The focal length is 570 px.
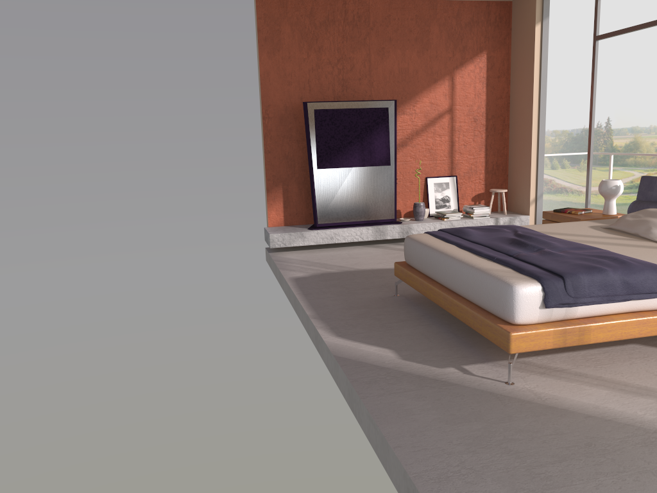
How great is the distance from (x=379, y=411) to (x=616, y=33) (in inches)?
206

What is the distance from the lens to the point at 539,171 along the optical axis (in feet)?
25.0

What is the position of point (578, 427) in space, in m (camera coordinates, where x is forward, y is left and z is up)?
(2.74, -1.20, -0.87)

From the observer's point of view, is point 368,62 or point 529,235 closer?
point 529,235

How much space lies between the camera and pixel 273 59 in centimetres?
719

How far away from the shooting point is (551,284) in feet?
10.6

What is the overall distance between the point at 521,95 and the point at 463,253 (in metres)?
4.49

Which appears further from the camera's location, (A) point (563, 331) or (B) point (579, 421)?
(A) point (563, 331)

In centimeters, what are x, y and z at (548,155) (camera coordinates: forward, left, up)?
(763, -295, 123)

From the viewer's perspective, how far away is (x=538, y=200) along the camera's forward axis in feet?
25.2

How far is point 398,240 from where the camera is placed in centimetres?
776

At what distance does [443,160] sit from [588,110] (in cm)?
1719

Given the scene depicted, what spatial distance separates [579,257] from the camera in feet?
11.9

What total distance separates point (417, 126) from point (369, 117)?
2.97ft

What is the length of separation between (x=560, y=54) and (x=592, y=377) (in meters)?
22.1

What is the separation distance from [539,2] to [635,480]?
6.52m

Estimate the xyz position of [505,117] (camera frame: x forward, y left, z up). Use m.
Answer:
(8.02, -2.49, 1.81)

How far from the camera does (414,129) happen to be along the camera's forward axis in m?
7.76

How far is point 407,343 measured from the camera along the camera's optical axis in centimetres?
392

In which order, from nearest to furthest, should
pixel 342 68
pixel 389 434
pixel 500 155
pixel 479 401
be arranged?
1. pixel 389 434
2. pixel 479 401
3. pixel 342 68
4. pixel 500 155

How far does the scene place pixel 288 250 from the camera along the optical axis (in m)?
7.33

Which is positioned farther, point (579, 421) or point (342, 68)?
point (342, 68)

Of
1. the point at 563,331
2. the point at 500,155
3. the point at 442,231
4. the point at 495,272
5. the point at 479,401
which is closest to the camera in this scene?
the point at 479,401
